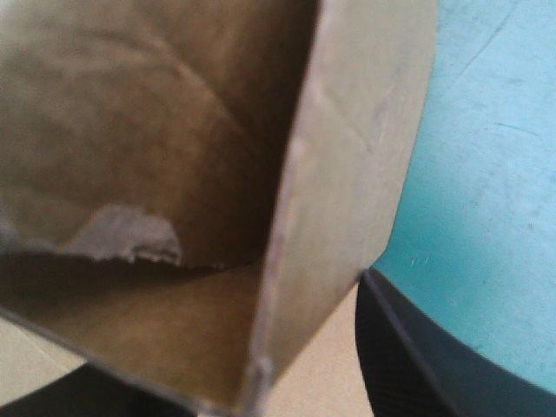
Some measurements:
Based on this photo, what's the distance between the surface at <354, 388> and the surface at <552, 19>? 20.0 centimetres
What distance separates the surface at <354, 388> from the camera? 22.2 centimetres
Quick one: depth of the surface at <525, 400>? 6.2 centimetres
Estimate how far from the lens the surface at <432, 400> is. 6.7 centimetres
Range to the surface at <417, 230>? 21.4 centimetres
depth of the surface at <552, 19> 19.6 centimetres
